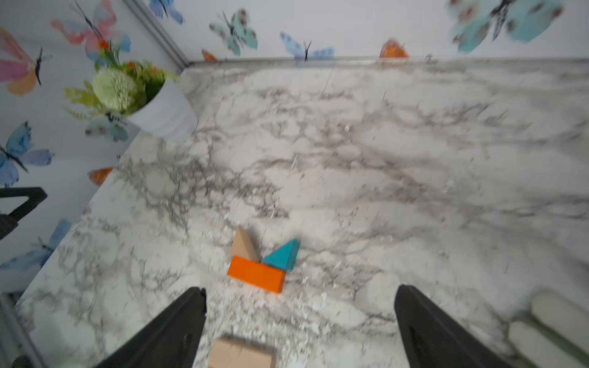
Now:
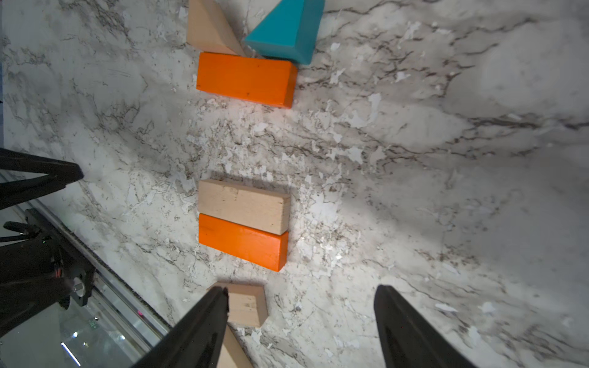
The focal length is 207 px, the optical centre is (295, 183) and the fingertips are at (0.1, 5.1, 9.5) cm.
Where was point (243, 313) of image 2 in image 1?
out of view
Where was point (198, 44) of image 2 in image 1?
[233, 251]
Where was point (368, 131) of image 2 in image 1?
[321, 313]
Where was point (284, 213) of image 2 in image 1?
out of view
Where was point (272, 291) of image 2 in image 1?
out of view
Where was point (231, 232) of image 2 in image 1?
out of view
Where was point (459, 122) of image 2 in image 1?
[363, 314]
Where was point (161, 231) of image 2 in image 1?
out of view
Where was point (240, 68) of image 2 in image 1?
[255, 269]
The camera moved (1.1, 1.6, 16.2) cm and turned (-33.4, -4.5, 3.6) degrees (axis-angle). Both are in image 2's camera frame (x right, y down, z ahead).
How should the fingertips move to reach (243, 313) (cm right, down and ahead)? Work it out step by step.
Same point in image 1: out of view, so can't triangulate
Depth by eye ~ 18.6 cm
Right of the camera ~ -4.7 cm
Down from the camera ~ 11.0 cm
From the fingertips = (right, down, depth) - fingertips = (-4.7, 11.0, 18.6) - (0.1, 5.1, 9.5) = (-4.8, 5.9, 9.1) cm
Between the fingers? no
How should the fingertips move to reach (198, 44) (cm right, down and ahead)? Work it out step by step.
Same point in image 1: (233, 251)
Lens distortion: small, but non-square pixels can throw off triangulation
Depth by eye ~ 16.1 cm
Right of the camera ~ -7.7 cm
Down from the camera ~ -10.1 cm
From the fingertips = (right, down, depth) - fingertips = (-7.7, -10.1, 16.1) - (0.1, 5.1, 9.5) = (-7.8, -15.2, 6.6) cm
Between the fingers? no
